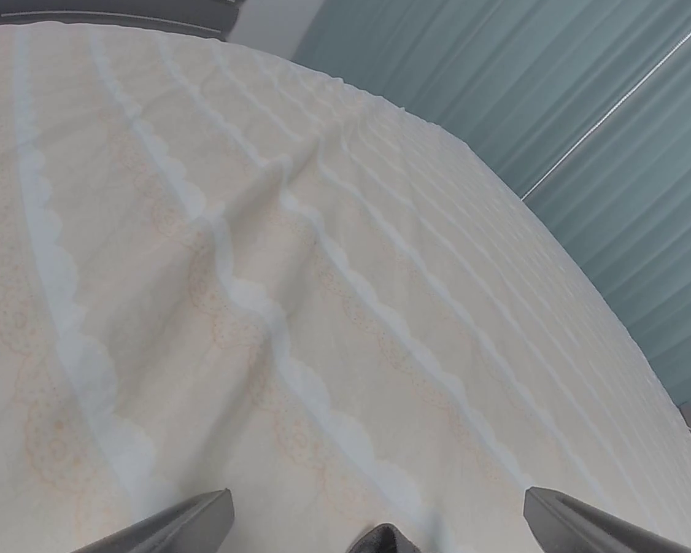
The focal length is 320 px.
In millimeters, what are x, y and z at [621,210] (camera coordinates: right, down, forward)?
(1163, -342, 1091)

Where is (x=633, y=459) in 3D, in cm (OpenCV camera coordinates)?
(36.8, 21.7, 26.4)

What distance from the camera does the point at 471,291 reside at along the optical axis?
0.279 meters

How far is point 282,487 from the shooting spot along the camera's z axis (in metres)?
0.095

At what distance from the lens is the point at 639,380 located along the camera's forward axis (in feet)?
1.771

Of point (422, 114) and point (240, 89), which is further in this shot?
point (422, 114)

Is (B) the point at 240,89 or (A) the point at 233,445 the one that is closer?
(A) the point at 233,445

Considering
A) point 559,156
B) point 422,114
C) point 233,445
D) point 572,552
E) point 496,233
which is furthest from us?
point 422,114

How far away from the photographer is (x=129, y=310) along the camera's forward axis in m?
0.108

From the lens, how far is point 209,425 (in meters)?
0.096

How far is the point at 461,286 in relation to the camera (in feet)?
0.900

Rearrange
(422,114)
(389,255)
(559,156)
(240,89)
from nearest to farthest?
(389,255) → (240,89) → (559,156) → (422,114)

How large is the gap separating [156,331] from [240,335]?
1.30 inches

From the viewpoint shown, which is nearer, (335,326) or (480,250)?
(335,326)

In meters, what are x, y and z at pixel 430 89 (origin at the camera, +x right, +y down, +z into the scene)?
(0.402, -0.956, 1.495)

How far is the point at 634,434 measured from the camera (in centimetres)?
31.7

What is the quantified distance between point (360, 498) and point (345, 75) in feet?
6.791

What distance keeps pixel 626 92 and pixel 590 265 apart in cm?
78.6

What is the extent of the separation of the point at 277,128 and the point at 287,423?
0.284 m

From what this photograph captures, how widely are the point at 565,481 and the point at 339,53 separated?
217.3 centimetres

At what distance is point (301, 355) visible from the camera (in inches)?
5.48

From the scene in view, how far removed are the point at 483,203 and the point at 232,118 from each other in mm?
469

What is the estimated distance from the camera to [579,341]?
39.5 centimetres
